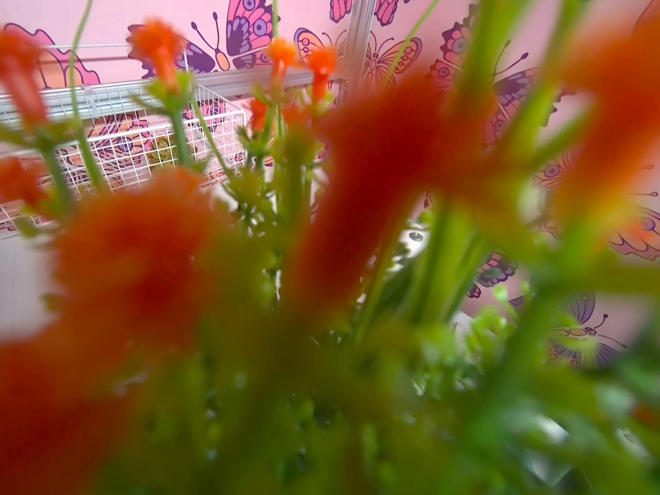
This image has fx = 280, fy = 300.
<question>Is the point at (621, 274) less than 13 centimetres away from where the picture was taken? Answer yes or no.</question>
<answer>Yes</answer>
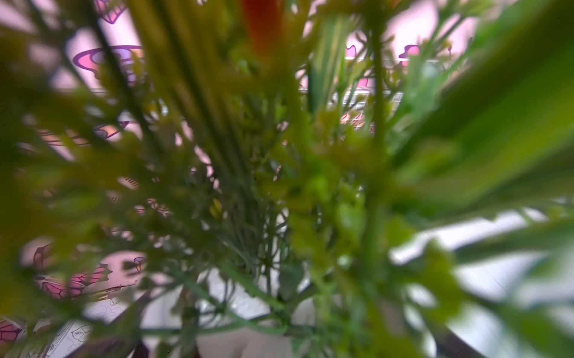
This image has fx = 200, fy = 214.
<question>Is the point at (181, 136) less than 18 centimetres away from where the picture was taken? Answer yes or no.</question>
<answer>Yes</answer>
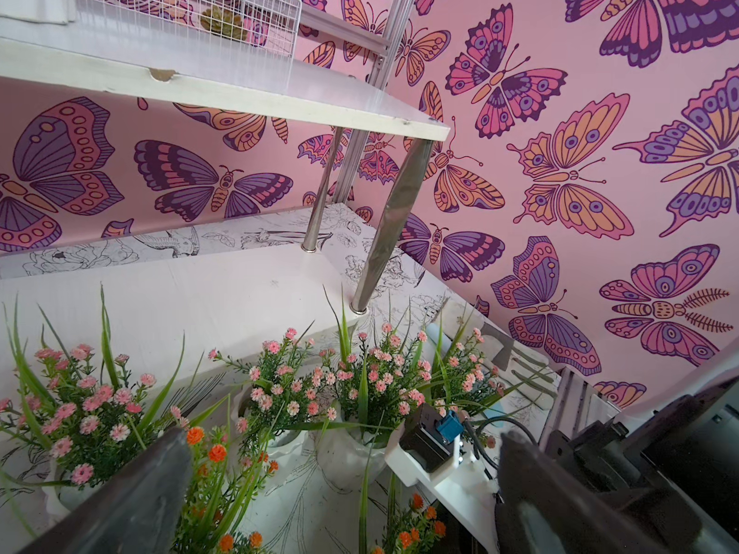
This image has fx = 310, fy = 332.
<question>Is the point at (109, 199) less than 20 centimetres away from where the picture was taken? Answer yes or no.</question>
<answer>No</answer>
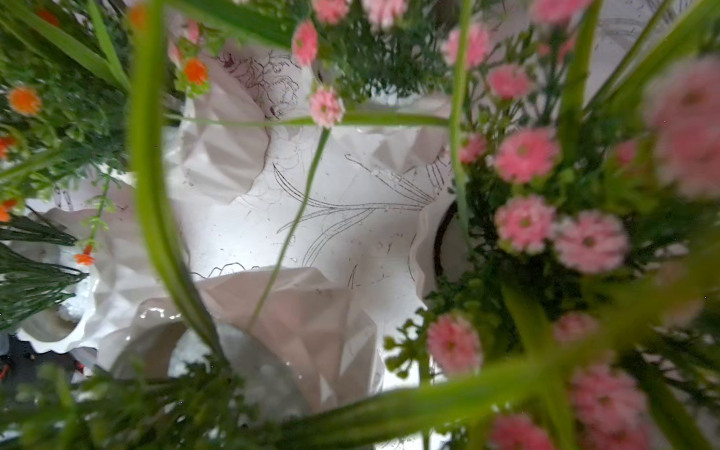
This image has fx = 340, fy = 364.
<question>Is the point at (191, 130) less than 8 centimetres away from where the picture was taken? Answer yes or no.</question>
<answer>No</answer>
